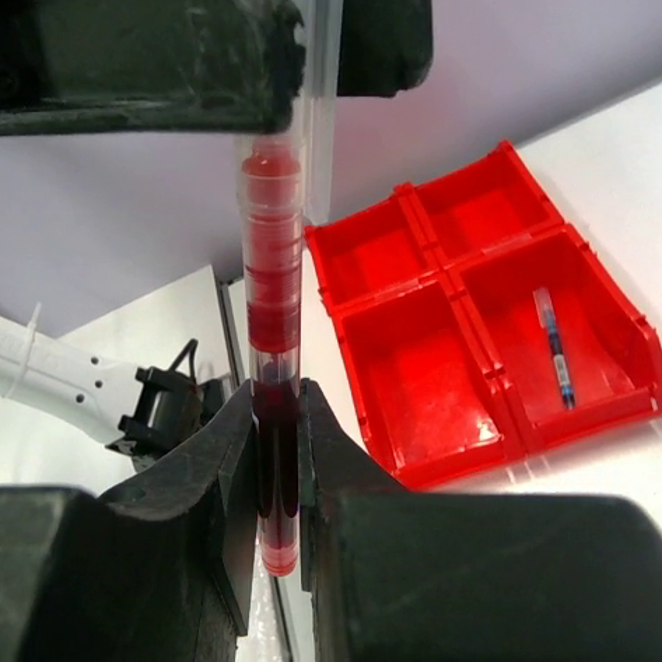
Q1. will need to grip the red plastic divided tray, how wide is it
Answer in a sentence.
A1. It measures about 9.3 inches.

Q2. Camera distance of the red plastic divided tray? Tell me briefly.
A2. About 20.7 inches from the camera.

